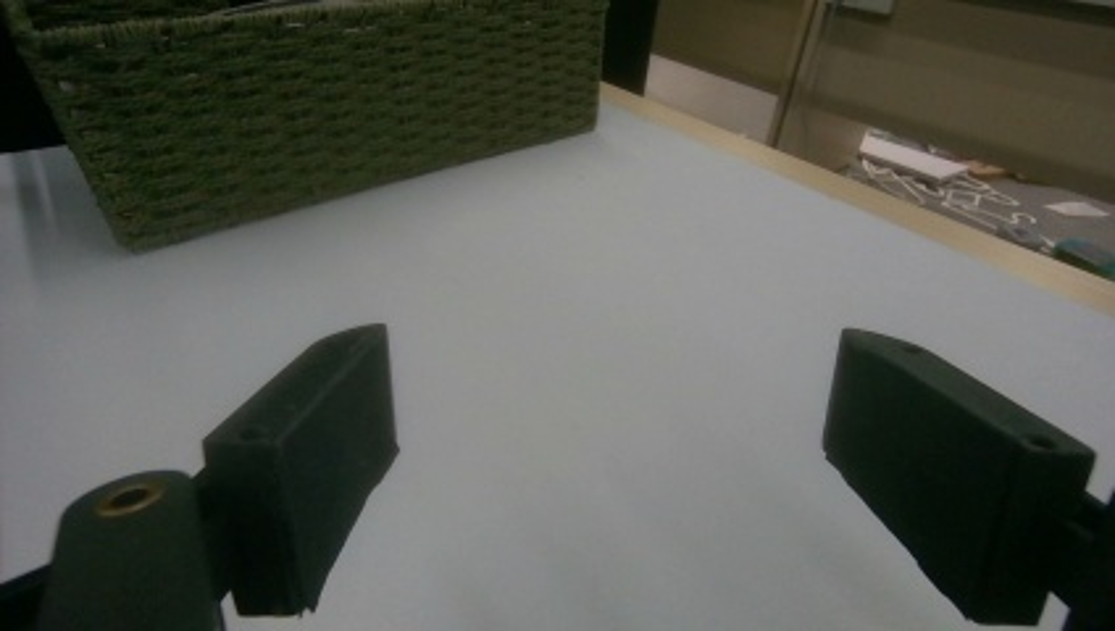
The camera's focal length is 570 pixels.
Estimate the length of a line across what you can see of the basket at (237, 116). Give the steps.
True size ~ 36.8 cm
Edges: (59, 124), (593, 124)
Size in pixels = 593 - 59 = 534 px
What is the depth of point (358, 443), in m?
0.085
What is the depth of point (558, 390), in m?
0.265
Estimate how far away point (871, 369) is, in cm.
8.7
